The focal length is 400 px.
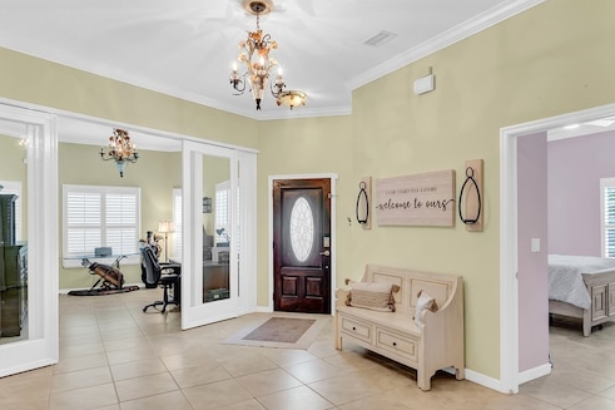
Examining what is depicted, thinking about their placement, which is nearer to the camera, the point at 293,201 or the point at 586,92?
the point at 586,92

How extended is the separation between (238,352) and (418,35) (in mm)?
3683

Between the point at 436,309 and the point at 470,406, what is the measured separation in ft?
2.59

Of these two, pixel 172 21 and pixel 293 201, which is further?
pixel 293 201

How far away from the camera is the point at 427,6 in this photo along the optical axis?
333 cm

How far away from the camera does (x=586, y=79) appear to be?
280 centimetres

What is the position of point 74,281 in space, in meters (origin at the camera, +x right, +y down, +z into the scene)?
(-4.69, 1.55, 7.92)

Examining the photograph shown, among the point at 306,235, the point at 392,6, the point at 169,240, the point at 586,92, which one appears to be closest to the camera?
the point at 586,92

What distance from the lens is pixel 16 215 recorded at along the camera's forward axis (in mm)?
3946

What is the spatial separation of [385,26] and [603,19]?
1.63 metres

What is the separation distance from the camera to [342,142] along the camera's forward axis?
5.98m

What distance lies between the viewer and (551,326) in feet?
17.0

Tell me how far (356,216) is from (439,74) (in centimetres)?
178

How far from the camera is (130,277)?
852 centimetres

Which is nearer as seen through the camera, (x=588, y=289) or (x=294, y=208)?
(x=588, y=289)

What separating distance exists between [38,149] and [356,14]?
329 cm

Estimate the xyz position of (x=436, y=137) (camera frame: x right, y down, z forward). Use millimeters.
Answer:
(1244, -646, 3859)

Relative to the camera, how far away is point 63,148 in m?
7.99

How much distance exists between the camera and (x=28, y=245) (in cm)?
387

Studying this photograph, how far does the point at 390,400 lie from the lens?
3039mm

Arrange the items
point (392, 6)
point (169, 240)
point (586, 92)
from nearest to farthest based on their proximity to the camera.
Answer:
1. point (586, 92)
2. point (392, 6)
3. point (169, 240)

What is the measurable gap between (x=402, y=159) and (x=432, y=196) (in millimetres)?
599

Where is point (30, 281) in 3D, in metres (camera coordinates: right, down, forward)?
(-2.73, 0.76, 3.88)
